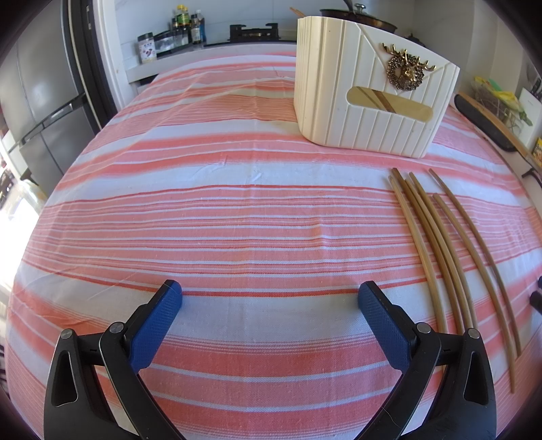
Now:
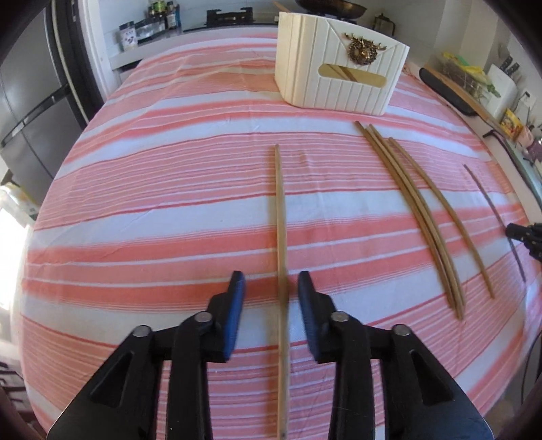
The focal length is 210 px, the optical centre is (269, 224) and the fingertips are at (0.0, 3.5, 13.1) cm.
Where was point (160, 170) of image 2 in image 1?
[130, 229]
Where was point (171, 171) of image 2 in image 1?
[140, 234]
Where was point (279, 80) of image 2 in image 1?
[298, 107]
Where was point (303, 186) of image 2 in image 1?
[309, 282]
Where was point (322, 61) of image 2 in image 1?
[352, 83]
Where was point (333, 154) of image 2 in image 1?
[360, 225]
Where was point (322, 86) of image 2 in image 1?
[352, 118]
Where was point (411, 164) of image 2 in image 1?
[457, 231]
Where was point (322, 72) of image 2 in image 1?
[351, 99]
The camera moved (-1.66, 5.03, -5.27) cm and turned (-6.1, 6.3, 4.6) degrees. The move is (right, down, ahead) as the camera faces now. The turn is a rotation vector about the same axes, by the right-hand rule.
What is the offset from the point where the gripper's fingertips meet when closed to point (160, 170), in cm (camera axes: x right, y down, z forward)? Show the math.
In image 1: (130, 229)
Lens distortion: too large to triangulate
Estimated depth ≈ 17.2 cm
Right of the camera ≈ -10.1 cm
Down from the camera ≈ -5.0 cm
From the fingertips = (right, down, depth) - fingertips = (-10.1, -5.0, 17.2) - (0.0, 3.5, 13.1) = (-10.1, -8.5, 4.1) cm
Between the fingers? no
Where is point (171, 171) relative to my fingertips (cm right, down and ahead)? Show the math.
In image 1: (140, 234)
Lens distortion: too large to triangulate
Estimated depth ≈ 17.2 cm
Right of the camera ≈ -8.9 cm
Down from the camera ≈ -4.8 cm
From the fingertips = (right, down, depth) - fingertips = (-8.9, -4.8, 17.2) - (0.0, 3.5, 13.1) = (-8.9, -8.3, 4.1) cm
Between the fingers? no
